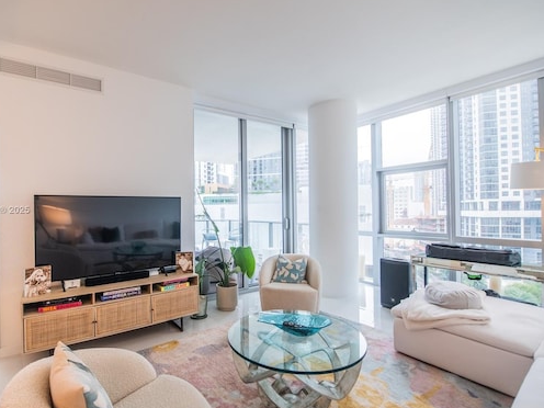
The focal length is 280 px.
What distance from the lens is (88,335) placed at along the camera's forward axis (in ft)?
7.65

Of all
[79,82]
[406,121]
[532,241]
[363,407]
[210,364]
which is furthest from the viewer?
[406,121]

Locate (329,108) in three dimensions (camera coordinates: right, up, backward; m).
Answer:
(0.81, 1.40, -4.30)

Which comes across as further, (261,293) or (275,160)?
(275,160)

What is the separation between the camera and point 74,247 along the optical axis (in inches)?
95.7

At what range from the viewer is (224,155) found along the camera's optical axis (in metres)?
4.41

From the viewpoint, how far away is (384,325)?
330 cm

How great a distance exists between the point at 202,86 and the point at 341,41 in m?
1.72

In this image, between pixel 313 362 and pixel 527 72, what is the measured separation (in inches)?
158

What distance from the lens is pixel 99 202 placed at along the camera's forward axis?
8.52 feet

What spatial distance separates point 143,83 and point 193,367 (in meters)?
3.06

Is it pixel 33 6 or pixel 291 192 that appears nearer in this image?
pixel 33 6

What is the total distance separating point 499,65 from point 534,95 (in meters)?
0.53

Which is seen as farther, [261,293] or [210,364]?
[261,293]

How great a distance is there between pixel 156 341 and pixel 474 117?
473 centimetres

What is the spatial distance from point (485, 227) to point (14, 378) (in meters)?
4.71

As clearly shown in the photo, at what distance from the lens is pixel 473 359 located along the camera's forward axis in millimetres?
2244

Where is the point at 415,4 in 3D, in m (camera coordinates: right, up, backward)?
(1.09, 1.55, -2.40)

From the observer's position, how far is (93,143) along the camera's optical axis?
2.84 metres

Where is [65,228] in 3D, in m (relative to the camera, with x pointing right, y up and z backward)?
(-1.92, -0.23, -2.40)

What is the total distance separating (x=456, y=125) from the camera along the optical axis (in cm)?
419

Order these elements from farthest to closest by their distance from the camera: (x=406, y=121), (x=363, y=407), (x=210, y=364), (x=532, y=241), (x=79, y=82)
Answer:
(x=406, y=121) → (x=532, y=241) → (x=79, y=82) → (x=210, y=364) → (x=363, y=407)

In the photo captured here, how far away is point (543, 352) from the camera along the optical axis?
1968 mm
